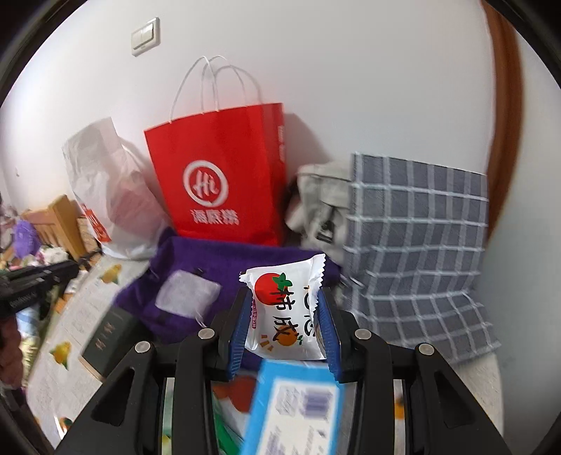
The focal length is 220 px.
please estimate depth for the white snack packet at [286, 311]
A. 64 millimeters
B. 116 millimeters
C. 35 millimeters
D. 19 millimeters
B

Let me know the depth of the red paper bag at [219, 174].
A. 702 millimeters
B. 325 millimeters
B

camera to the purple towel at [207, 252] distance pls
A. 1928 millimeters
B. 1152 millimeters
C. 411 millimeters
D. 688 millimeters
C

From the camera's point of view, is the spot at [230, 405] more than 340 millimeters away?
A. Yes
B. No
B

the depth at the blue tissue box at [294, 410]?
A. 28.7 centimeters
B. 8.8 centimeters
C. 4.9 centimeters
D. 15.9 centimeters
D

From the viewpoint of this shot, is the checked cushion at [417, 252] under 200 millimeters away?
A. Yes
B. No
B

